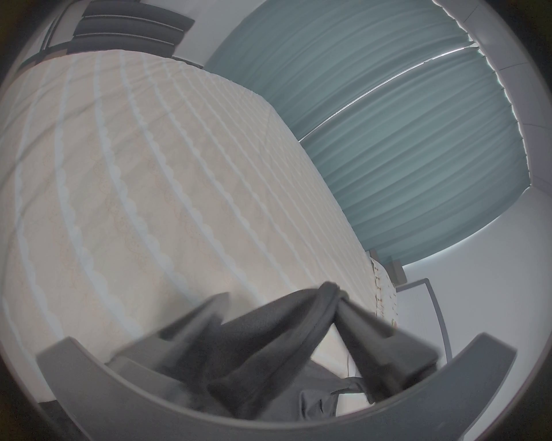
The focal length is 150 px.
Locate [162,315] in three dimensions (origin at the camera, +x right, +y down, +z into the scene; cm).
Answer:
(-12.3, 10.3, 12.1)

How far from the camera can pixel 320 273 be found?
1.329 feet

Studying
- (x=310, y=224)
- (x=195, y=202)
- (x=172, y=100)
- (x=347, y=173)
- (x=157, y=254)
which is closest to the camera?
(x=157, y=254)

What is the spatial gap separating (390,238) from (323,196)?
1108mm

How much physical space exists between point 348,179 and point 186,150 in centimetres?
134.5

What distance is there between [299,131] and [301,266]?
51.42 inches

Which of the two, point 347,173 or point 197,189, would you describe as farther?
point 347,173

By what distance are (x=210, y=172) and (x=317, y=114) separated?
1.305 m

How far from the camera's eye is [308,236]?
45.1 centimetres

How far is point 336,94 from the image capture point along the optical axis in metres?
0.980

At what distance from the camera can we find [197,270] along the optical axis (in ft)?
0.578

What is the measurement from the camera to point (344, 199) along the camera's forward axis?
1354 millimetres

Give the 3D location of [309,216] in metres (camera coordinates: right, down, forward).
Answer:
(0.120, -0.016, 0.521)

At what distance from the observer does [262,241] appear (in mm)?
289

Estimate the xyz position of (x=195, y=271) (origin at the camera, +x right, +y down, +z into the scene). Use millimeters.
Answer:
(-103, 66, 173)

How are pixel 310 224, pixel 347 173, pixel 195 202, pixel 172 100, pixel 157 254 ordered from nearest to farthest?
pixel 157 254
pixel 195 202
pixel 172 100
pixel 310 224
pixel 347 173

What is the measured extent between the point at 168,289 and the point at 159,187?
13.8 centimetres

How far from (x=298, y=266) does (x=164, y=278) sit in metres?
0.274

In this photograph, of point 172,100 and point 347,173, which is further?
point 347,173

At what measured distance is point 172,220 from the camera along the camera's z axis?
178 mm

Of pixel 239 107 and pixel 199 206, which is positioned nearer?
pixel 199 206

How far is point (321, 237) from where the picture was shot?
51.8 cm

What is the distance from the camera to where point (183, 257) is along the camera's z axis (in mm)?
170
